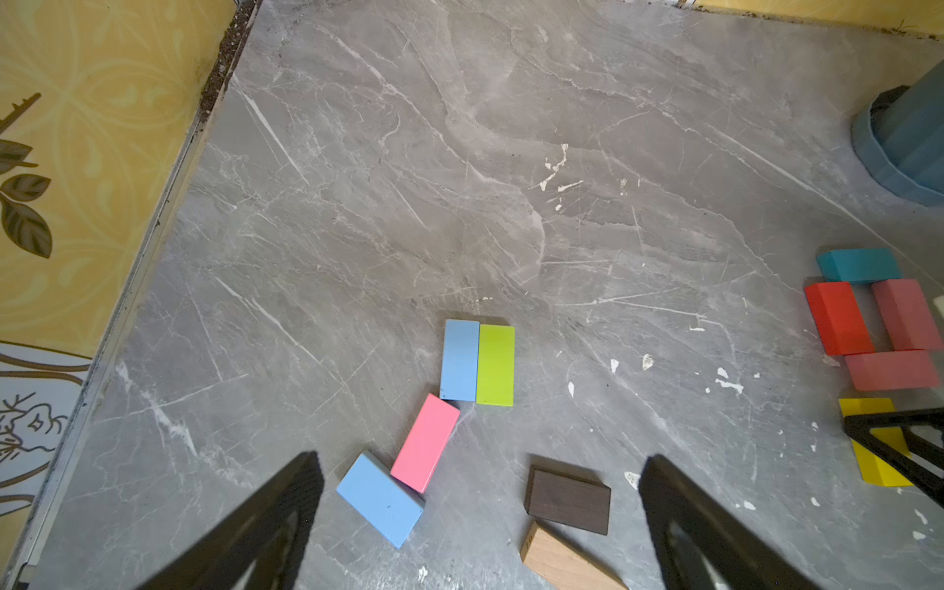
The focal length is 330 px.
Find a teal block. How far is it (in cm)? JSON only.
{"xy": [857, 264], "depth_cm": 30.8}
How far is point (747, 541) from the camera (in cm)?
6.1
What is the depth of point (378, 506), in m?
0.238
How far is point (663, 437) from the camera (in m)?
0.272
